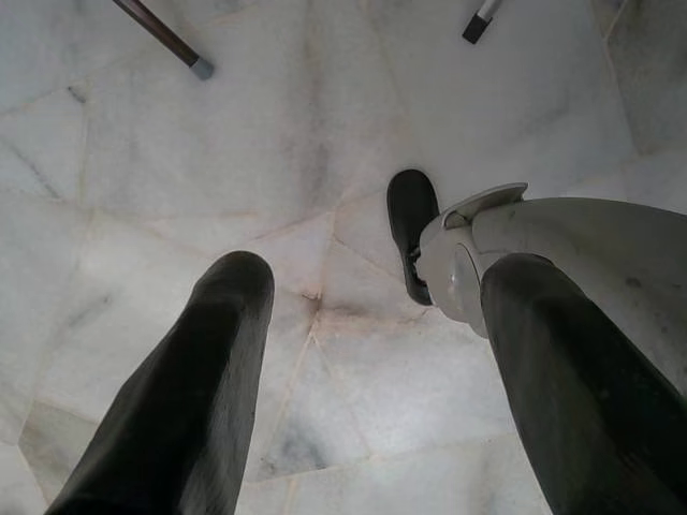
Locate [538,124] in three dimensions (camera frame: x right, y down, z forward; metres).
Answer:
(0.265, -0.187, 0.574)

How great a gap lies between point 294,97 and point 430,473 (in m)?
0.589

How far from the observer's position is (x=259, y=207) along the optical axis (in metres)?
0.607

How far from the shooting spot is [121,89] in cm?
59.0

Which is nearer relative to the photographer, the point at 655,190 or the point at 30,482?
the point at 655,190

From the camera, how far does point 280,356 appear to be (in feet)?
2.090

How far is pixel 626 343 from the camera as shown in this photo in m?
0.068

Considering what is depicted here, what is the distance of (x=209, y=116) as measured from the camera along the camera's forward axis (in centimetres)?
59.0

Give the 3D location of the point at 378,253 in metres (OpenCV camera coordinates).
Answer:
(0.050, -0.012, 0.609)

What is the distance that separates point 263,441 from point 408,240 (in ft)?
1.236

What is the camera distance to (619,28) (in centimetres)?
55.2

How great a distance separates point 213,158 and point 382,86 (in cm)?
25.5

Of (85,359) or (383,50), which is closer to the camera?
(383,50)

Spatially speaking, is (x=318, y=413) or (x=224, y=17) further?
(x=318, y=413)

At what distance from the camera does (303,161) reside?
594mm

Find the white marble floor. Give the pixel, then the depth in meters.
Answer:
(161,172), 0.607 meters

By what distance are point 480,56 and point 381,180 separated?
0.685ft

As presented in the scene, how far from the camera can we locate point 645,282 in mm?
141
